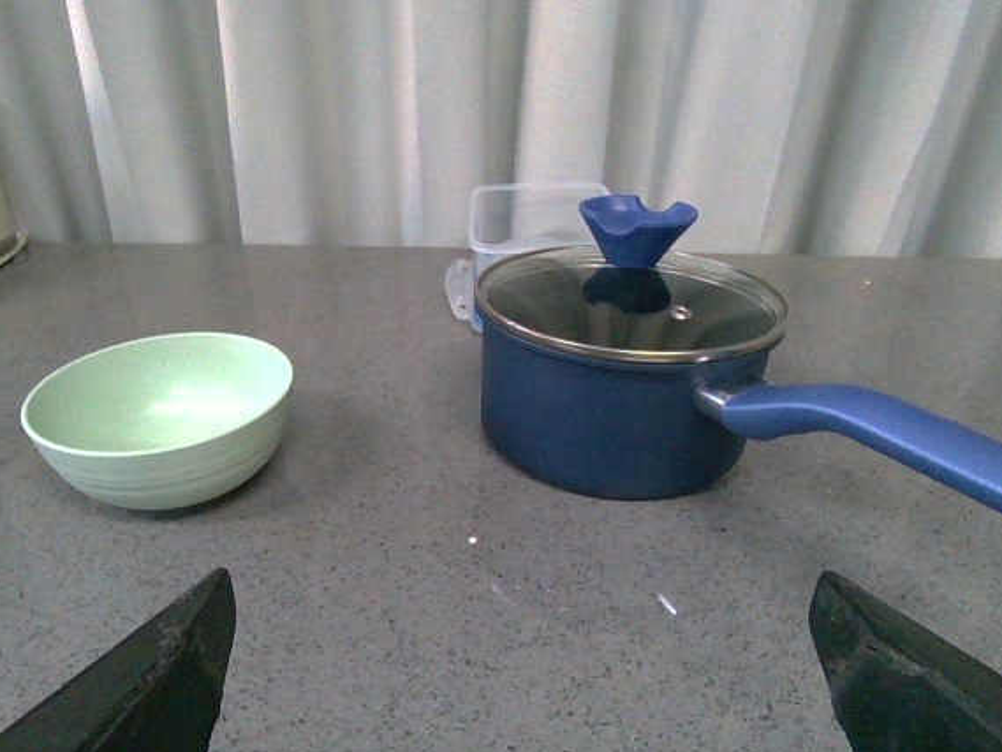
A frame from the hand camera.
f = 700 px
[INFO] dist the whole lidded pot at pixel column 626, row 381 to the green bowl at pixel column 155, row 420 (cm): 28
[INFO] farthest of the whole lidded pot at pixel column 626, row 381 and the green bowl at pixel column 155, row 420: green bowl
[INFO] width across the green bowl at pixel column 155, row 420 (cm): 12
